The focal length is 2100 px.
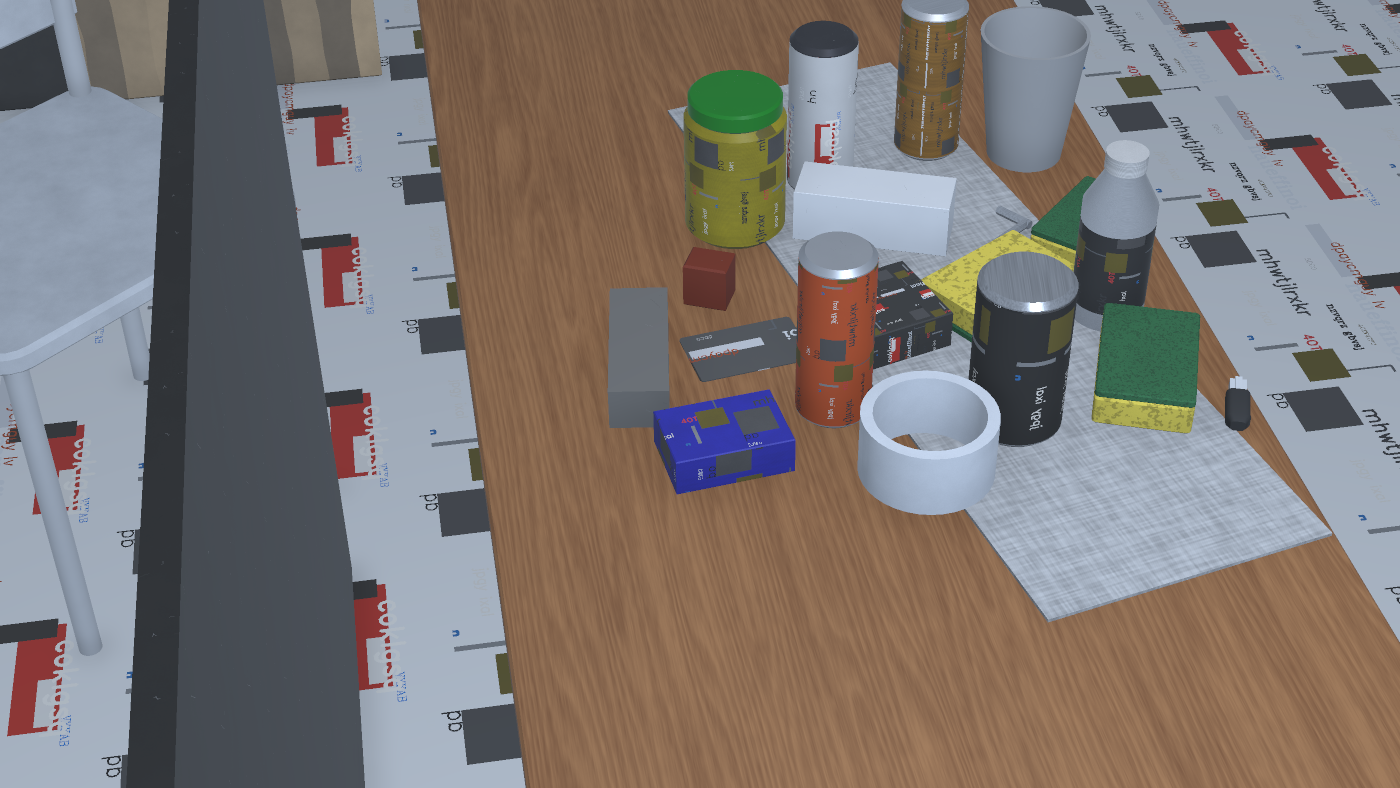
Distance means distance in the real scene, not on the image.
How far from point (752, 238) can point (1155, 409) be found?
1.143 ft

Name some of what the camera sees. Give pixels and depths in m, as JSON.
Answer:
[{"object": "can", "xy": [835, 327], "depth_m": 1.397}, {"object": "block", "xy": [637, 356], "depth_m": 1.470}]

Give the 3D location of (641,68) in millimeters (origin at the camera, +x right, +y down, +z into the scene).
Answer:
(-51, -285, 1845)

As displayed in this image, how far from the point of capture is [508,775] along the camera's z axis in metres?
2.389

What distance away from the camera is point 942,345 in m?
1.520

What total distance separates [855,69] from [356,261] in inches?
66.61

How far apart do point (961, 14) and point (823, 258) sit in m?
0.352

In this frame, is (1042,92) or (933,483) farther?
(1042,92)

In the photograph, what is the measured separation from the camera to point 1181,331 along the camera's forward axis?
148.7 centimetres

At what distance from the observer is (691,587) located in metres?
1.335

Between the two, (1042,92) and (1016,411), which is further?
(1042,92)

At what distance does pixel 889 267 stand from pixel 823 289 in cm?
18.1

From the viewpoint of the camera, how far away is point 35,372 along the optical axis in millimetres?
2978

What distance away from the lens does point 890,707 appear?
1.254 m

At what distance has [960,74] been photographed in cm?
167.6

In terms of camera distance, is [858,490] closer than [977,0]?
Yes

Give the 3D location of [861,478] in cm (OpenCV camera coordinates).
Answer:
(10.8, 5.7, 140.8)

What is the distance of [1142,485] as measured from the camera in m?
1.404
